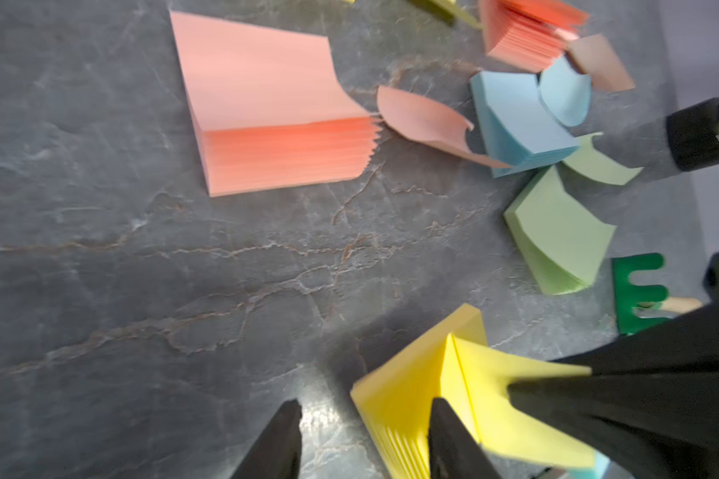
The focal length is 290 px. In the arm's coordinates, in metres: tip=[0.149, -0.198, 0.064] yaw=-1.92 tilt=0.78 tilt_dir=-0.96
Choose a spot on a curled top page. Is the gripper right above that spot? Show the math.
Curled top page: pixel (417, 116)
Spot straight below the gripper: (303, 376)
Error right in the image ≈ 0.073 m
Error up in the image ≈ 0.146 m
Image right, in the arm's axes = (cos(yaw), sin(yaw)) = (cos(-1.92), sin(-1.92)) = (-0.342, -0.940)
Image up, in the arm's axes = (-sin(yaw), cos(yaw)) = (0.940, -0.342)
Move = error right × image right + error up × image up = 0.073 × (-0.342, -0.940) + 0.146 × (0.940, -0.342) = (0.112, -0.119) m
Target = tip + move = (0.149, -0.198) + (0.112, -0.119) = (0.261, -0.317) m
Length of the move = √(0.112² + (-0.119)²) = 0.163 m
Lined up (within 0.02 m)? 0.163 ≥ 0.02, so no
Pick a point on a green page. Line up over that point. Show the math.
Green page: pixel (561, 237)
Spot straight below the gripper: (303, 376)
Error right in the image ≈ 0.203 m
Error up in the image ≈ 0.079 m
Image right, in the arm's axes = (cos(yaw), sin(yaw)) = (cos(-1.92), sin(-1.92)) = (-0.342, -0.940)
Image up, in the arm's axes = (-sin(yaw), cos(yaw)) = (0.940, -0.342)
Move = error right × image right + error up × image up = 0.203 × (-0.342, -0.940) + 0.079 × (0.940, -0.342) = (0.005, -0.218) m
Target = tip + move = (0.149, -0.198) + (0.005, -0.218) = (0.154, -0.416) m
Length of the move = √(0.005² + (-0.218)²) = 0.218 m
Lined up before moving (within 0.02 m)? 0.218 ≥ 0.02, so no
